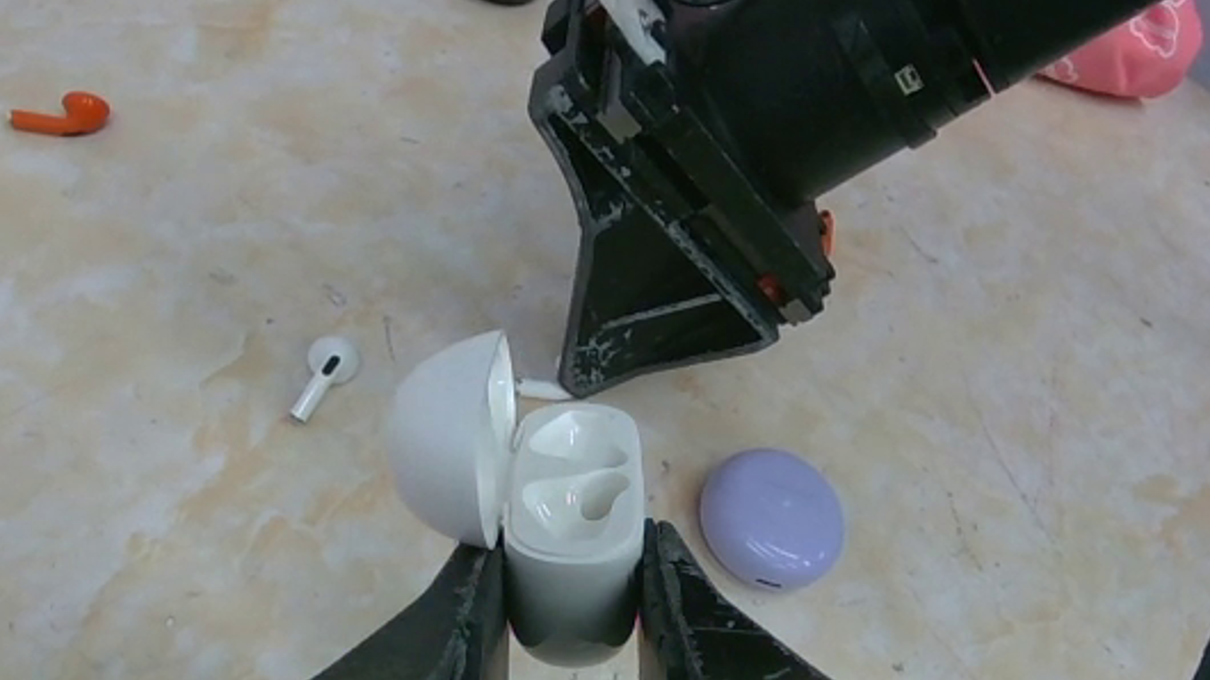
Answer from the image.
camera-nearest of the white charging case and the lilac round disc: The white charging case.
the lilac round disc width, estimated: 5 centimeters.
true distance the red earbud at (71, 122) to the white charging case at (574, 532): 29 centimeters.
